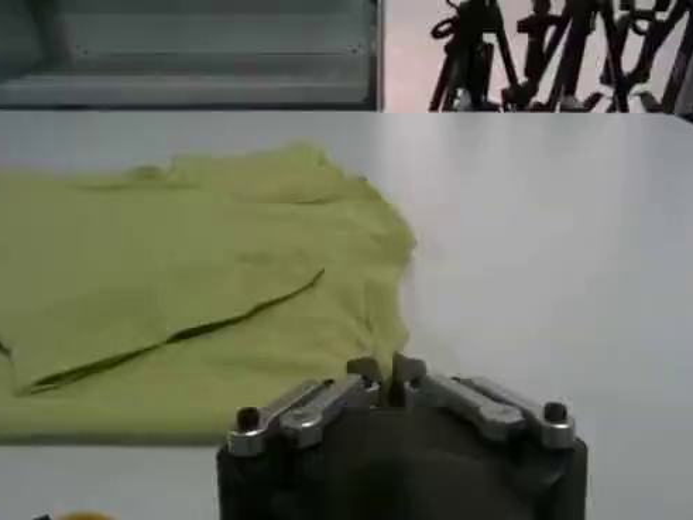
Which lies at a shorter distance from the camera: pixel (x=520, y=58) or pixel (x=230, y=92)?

Pixel (x=230, y=92).

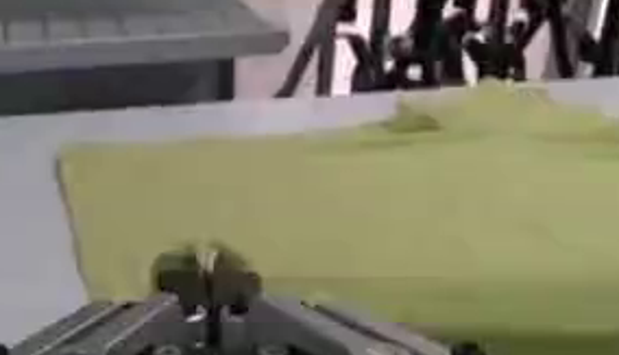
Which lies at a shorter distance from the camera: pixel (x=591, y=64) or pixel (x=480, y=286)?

Pixel (x=480, y=286).

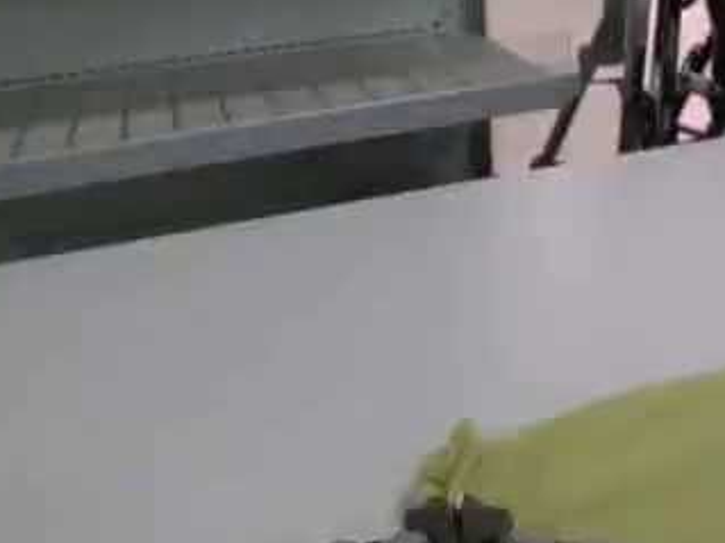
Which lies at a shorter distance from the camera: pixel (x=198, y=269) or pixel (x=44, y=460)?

Pixel (x=44, y=460).

